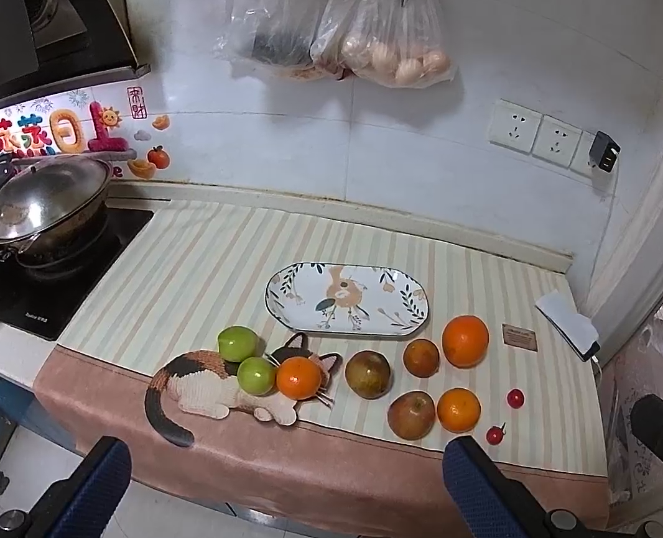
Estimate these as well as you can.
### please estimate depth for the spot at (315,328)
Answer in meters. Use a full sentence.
In camera coordinates, the spot at (315,328) has a depth of 0.593 m.

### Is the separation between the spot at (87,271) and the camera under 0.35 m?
No.

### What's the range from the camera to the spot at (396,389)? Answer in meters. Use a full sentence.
Relative to the camera, the spot at (396,389) sits at a depth of 0.538 m.

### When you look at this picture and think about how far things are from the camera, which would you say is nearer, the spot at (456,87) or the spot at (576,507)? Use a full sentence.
Between the spot at (456,87) and the spot at (576,507), the one closer to the camera is the spot at (576,507).

